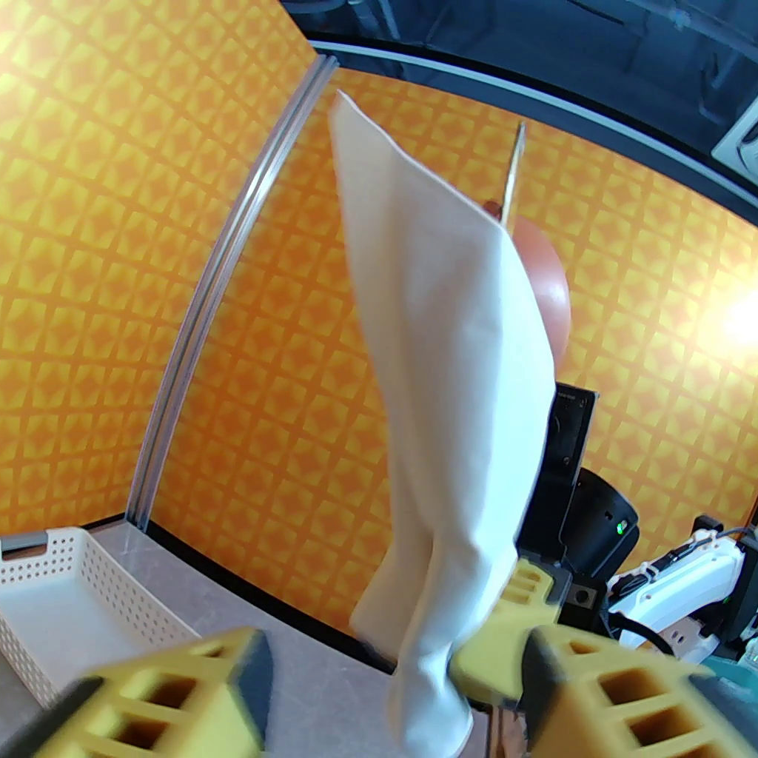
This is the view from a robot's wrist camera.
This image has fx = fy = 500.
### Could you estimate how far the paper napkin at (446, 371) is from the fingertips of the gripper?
Close to 0.055 m.

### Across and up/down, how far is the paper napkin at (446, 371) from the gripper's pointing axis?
It's 0.020 m to the right and 0.040 m up.

